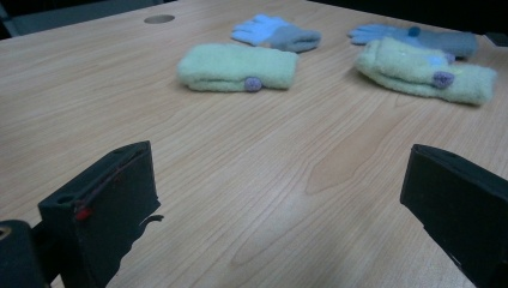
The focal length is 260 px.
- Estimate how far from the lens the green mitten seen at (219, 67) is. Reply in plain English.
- Maybe 24 cm.
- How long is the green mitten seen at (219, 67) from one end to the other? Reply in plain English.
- About 11 cm, I think.
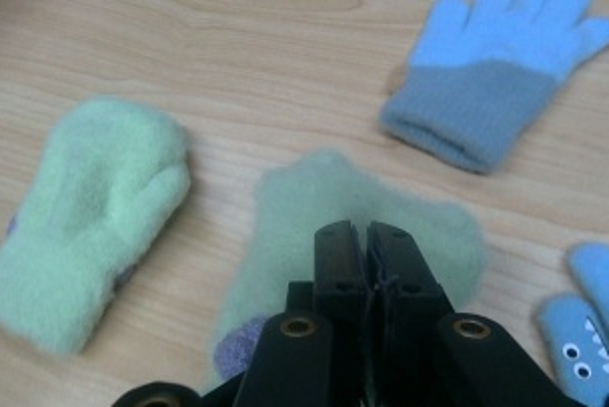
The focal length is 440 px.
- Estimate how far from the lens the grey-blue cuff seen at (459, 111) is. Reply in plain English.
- Maybe 19 cm.
